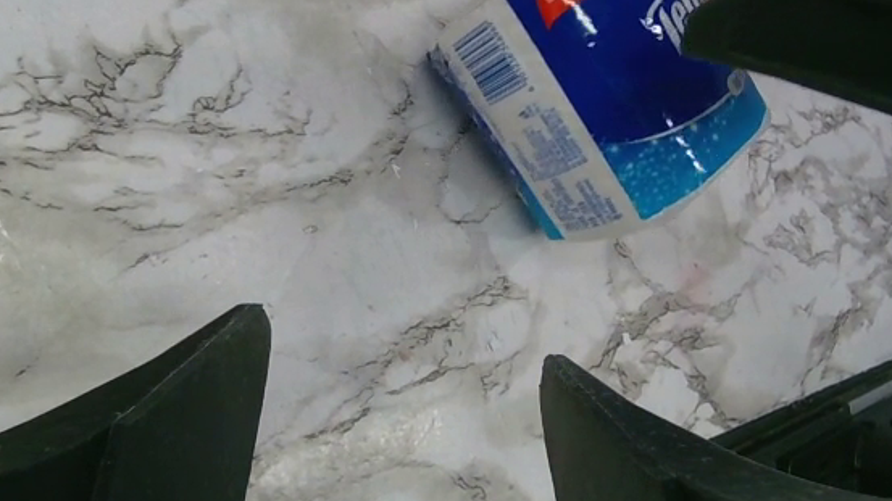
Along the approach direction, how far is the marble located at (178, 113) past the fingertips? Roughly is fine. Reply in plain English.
12 centimetres or so.
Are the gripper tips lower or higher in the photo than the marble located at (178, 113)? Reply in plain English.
In the photo, the gripper tips appear lower than the marble located at (178, 113).
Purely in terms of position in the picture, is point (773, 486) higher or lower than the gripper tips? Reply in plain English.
In the picture, point (773, 486) appears lower than the gripper tips.
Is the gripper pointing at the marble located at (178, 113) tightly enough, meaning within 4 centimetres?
nope
